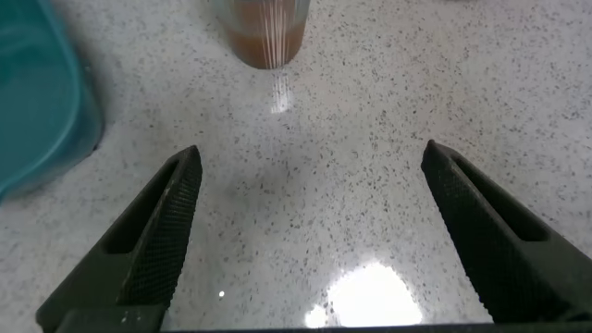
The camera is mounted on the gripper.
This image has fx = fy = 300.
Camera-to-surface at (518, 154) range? It's 0.28 meters away.
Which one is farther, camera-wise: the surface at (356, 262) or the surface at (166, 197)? The farther one is the surface at (356, 262).
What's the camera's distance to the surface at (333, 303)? Somewhere near 0.26 meters.
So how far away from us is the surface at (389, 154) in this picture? Looks like 0.28 meters.
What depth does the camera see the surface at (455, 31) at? It's 0.30 meters away.
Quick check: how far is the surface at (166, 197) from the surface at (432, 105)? ~0.27 meters
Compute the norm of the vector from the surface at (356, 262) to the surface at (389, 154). 0.10 meters or so.
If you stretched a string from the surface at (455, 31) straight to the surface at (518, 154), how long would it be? 0.14 meters
